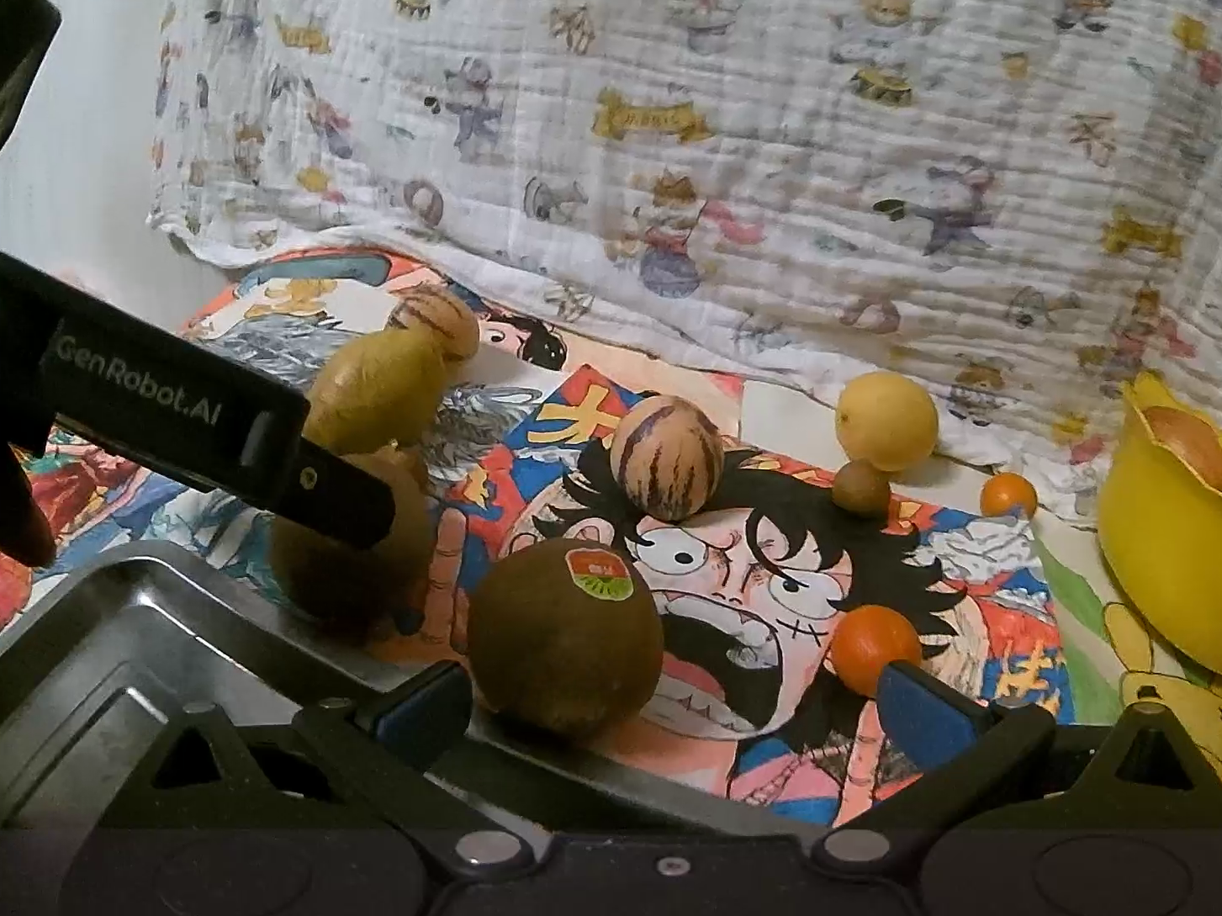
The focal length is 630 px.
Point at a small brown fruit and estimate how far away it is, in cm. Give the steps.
Pixel: (861, 488)
Endpoints: (834, 476), (889, 502)
Size in pixels = √((889 - 834)² + (502 - 476)²) = 61 px
Real size ≈ 3.0 cm
Depth = focal length · real size / size in pixels = 630 · 3.0 / 61 = 31.0 cm
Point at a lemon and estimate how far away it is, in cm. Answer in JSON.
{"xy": [888, 420], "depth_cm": 32.1}
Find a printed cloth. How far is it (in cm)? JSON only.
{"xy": [752, 145], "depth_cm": 32.0}
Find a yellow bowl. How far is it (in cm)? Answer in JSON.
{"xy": [1189, 583], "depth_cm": 23.9}
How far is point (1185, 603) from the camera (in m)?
0.245
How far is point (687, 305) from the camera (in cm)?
38.4
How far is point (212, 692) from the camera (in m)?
0.155
